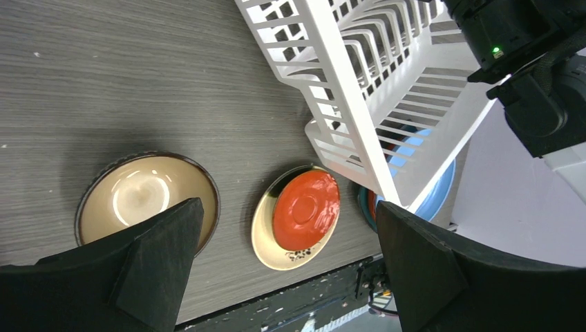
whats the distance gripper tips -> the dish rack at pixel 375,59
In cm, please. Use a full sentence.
Right now, the dish rack at pixel 375,59 is 27.9cm from the gripper tips.
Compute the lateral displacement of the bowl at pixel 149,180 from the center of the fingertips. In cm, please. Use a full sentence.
The lateral move that lines the hand up with the bowl at pixel 149,180 is 13.2cm to the left.
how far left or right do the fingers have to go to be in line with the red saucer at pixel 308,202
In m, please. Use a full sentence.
To be in line with the red saucer at pixel 308,202, the fingertips should slide 0.025m to the right.
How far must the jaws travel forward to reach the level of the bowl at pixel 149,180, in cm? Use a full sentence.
The forward distance from the fingertips along the gripper's pointing direction to the bowl at pixel 149,180 is 9.0cm.
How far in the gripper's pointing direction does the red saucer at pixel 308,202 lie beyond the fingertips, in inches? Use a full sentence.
Along the tool axis, the red saucer at pixel 308,202 sits beyond the tool tip by 5.7in.
